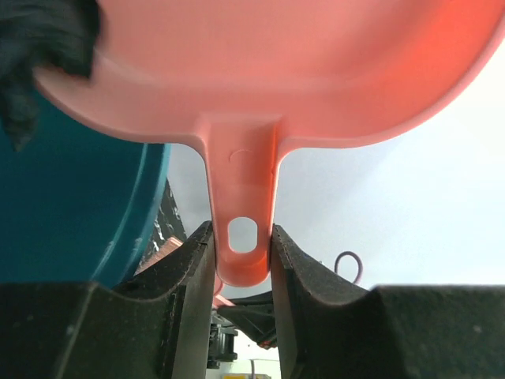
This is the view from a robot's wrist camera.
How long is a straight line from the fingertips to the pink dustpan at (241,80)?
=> 6.8 cm.
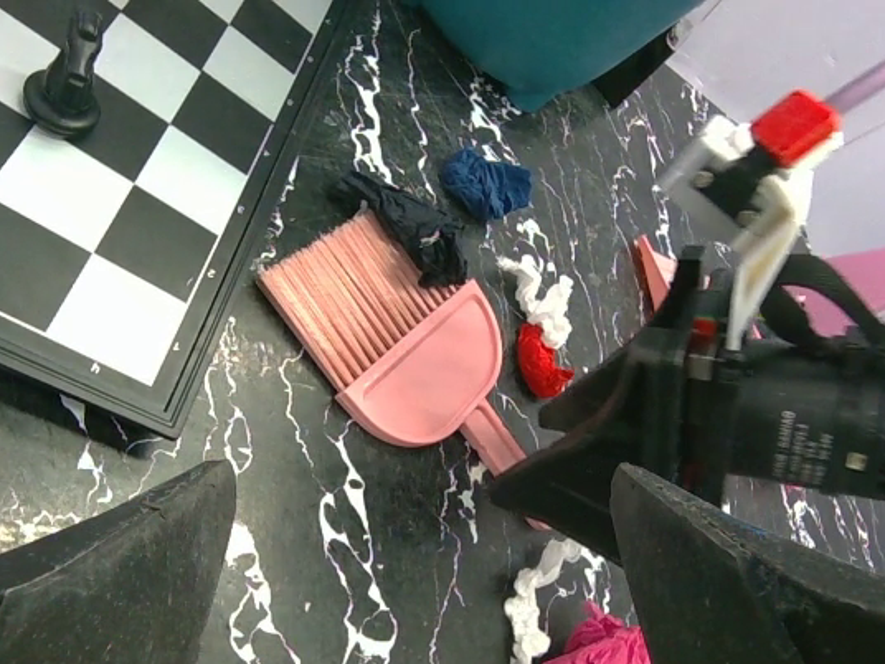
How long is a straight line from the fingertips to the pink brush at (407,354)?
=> 17.7 cm.
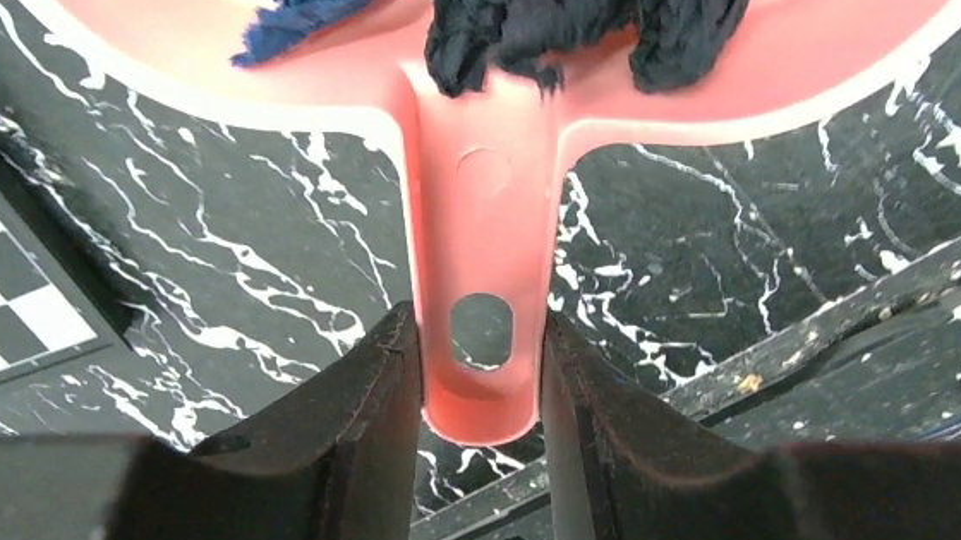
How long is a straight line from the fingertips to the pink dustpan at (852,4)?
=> 9.2 cm.
